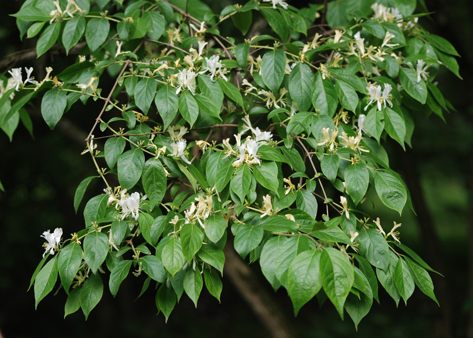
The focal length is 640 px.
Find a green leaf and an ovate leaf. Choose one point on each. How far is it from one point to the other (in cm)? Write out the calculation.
Green leaf: at (336, 277), depth ≈ 59.5 cm
Ovate leaf: at (304, 278), depth ≈ 59.4 cm
Difference across the image ≈ 3.0 cm
Depth difference = 59.5 - 59.4 = 0.1 cm
Distance = √(difference across the image² + depth difference²) = √(3.0² + 0.1²) = 3.0 cm
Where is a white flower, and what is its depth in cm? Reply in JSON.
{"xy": [52, 240], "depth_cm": 69.1}
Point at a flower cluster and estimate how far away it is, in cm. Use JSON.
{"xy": [129, 204], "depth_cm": 68.7}
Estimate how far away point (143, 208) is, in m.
0.71
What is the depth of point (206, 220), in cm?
67.1
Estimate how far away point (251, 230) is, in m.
0.65
